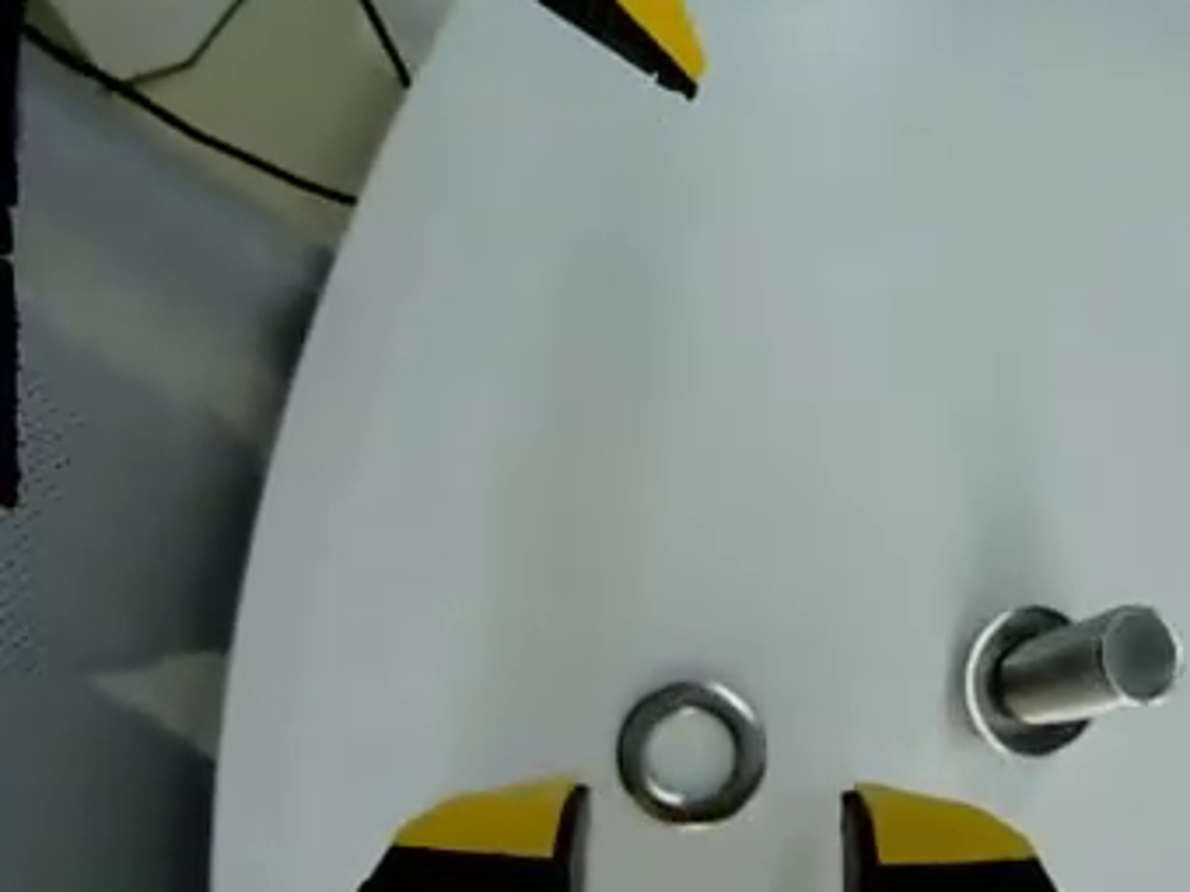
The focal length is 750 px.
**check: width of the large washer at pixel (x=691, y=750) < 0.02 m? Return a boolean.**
False

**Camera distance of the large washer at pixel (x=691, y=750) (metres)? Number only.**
0.163

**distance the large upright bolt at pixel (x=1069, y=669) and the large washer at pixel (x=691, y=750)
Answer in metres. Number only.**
0.087

